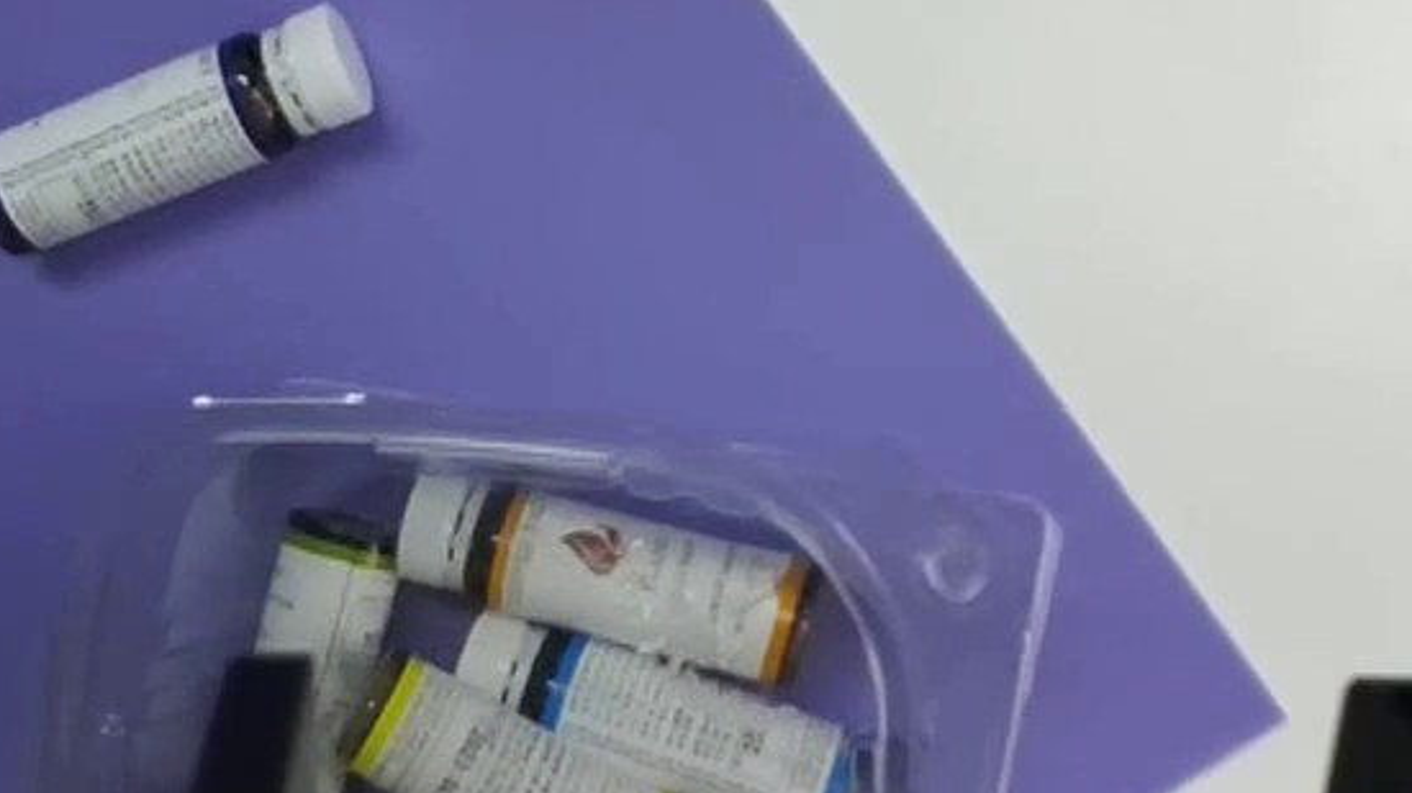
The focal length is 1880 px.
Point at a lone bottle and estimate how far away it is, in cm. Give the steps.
Pixel: (124, 150)
Endpoints: (144, 70), (195, 193)
Apparent size = sqrt((195 - 144)**2 + (193 - 70)**2) = 133 px
Physical size ~ 2.4 cm
Depth = focal length * physical size / apparent size = 1880 * 2.4 / 133 = 33.9 cm
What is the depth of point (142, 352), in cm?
38.4
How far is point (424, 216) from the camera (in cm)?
36.9
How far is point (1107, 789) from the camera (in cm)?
35.7
